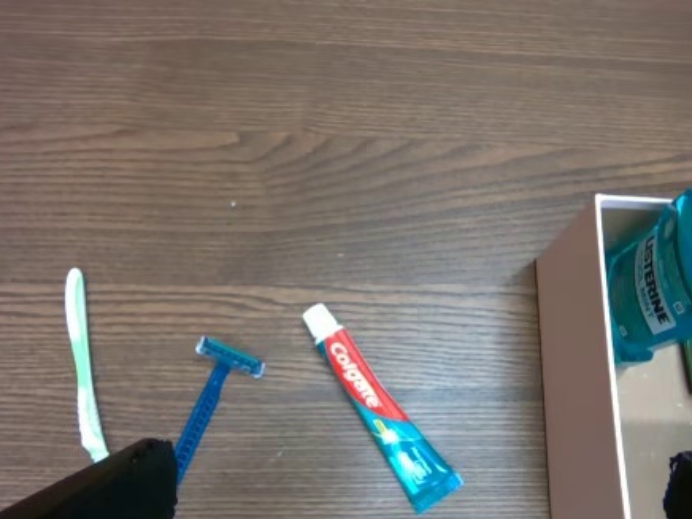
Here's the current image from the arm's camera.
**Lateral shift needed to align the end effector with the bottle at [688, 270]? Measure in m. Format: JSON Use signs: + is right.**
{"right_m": 0.130}

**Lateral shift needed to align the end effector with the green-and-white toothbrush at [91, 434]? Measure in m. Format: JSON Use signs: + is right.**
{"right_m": -0.194}

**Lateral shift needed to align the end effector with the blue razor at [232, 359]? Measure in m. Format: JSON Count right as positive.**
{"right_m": -0.115}

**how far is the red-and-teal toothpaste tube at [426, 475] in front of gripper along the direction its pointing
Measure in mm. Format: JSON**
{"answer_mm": 163}

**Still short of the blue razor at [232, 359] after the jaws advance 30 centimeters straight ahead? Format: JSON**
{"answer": false}

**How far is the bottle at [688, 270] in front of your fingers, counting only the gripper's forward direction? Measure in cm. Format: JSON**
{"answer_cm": 15.6}

